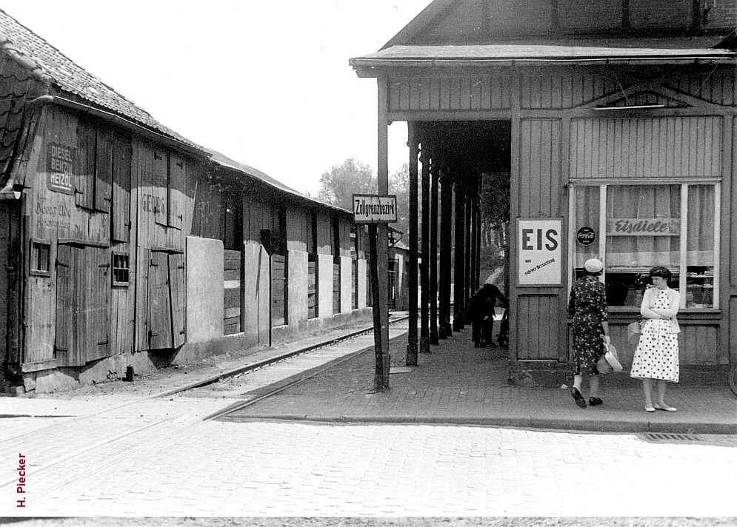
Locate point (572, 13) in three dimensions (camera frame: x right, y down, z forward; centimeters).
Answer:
(306, -375, 1249)

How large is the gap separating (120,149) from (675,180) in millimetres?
8218

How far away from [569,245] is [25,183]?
23.3 feet

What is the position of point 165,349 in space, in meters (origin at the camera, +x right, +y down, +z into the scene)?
(-3.62, 1.54, 14.88)

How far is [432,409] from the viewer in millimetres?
9469

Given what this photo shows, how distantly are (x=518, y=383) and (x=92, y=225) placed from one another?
649cm

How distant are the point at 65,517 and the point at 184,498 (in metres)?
0.80

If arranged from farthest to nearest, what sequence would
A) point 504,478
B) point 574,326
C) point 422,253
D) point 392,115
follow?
point 422,253 > point 392,115 > point 574,326 > point 504,478

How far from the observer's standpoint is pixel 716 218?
10875 millimetres

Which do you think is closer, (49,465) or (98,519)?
(98,519)

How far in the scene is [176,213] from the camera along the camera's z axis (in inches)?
601

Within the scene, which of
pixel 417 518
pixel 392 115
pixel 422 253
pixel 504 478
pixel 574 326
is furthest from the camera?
pixel 422 253

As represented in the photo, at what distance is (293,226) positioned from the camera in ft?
75.4

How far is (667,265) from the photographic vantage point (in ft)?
36.0

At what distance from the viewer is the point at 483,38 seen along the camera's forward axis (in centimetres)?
1249

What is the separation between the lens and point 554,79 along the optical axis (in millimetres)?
11078

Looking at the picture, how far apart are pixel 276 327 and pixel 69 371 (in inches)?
392

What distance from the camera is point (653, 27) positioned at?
12.2 meters

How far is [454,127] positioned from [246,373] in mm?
5917

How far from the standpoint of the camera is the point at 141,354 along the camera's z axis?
45.5 ft

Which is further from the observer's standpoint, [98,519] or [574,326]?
[574,326]

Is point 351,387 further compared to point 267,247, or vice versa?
point 267,247

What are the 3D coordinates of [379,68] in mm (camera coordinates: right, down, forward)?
(146, -2561, 10938)
